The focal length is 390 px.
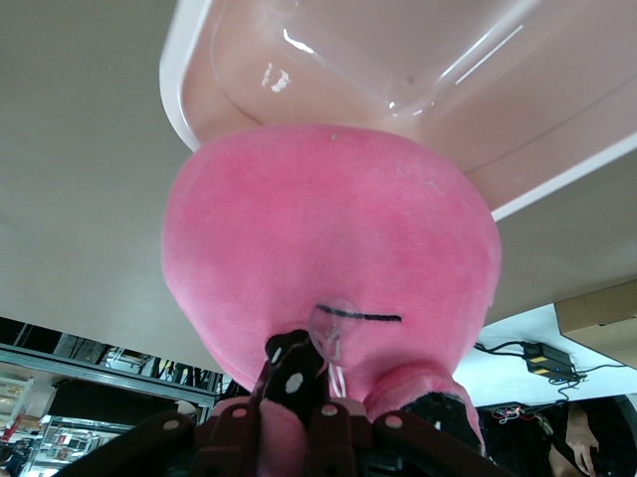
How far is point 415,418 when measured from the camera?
0.363ft

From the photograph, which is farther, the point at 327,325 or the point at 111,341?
the point at 111,341

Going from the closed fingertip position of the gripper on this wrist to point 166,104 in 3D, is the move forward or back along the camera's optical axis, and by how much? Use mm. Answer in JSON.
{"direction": "forward", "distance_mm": 52}

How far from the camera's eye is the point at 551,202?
459mm

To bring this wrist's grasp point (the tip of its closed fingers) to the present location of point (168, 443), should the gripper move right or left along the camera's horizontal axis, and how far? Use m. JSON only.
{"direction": "left", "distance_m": 0.030}

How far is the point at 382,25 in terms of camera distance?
0.997 ft

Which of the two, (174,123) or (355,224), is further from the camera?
(174,123)

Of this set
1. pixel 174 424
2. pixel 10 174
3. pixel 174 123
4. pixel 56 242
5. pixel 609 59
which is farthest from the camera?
pixel 56 242

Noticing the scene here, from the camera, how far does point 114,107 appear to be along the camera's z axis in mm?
403

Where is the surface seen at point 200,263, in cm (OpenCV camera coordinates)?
(-5.3, 1.0, 16.8)

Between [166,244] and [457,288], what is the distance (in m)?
0.137

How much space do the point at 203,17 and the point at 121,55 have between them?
0.747 feet

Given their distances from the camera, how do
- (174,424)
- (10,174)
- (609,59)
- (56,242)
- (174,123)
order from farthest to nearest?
(56,242)
(10,174)
(609,59)
(174,123)
(174,424)

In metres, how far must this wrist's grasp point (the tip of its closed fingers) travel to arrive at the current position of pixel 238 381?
0.031

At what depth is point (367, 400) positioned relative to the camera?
0.173m

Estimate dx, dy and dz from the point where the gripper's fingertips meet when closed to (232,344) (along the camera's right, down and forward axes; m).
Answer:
(-0.028, -0.014, 0.003)

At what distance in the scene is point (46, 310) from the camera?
0.911 m

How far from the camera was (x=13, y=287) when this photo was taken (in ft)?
2.682

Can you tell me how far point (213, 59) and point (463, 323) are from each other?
288 millimetres

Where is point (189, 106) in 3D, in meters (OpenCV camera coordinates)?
(-0.078, -0.080, 0.228)

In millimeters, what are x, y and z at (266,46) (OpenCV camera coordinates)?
(-47, -166, 327)

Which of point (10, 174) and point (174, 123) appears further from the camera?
point (10, 174)

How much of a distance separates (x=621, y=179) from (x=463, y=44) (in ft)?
0.847

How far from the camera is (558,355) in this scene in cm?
83.8

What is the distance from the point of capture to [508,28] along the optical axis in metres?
0.301

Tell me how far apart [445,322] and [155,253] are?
57.5cm

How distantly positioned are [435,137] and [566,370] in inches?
30.49
